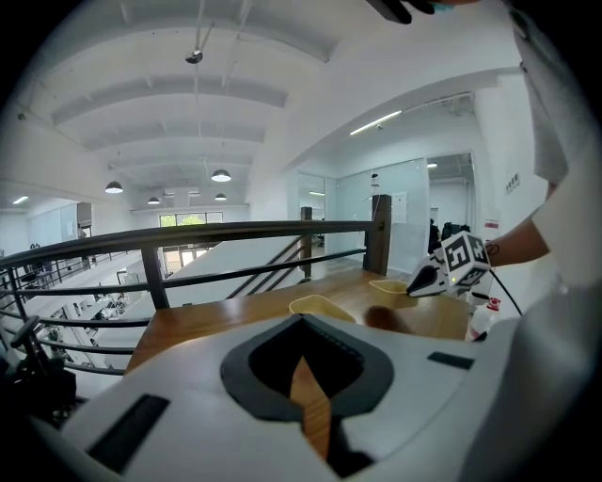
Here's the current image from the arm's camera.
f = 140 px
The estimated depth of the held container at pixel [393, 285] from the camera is 41 centimeters.
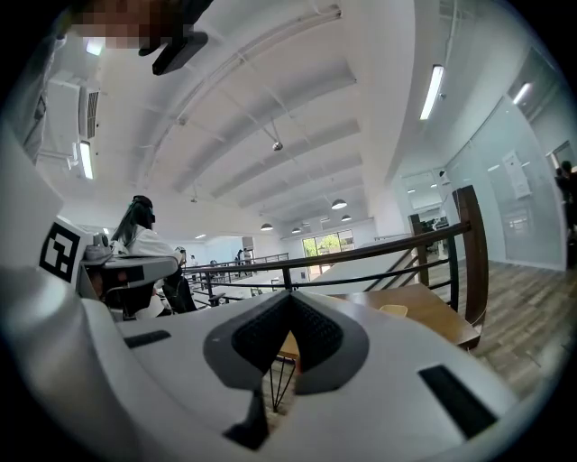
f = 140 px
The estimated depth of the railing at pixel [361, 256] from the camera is 98 centimeters.
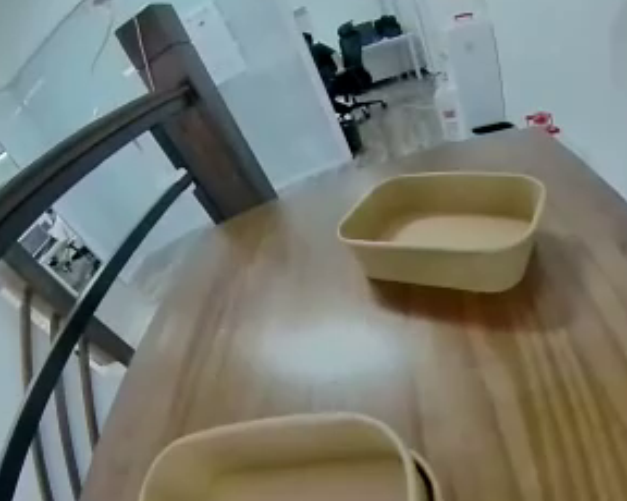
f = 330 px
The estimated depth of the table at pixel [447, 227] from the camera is 31 centimeters.
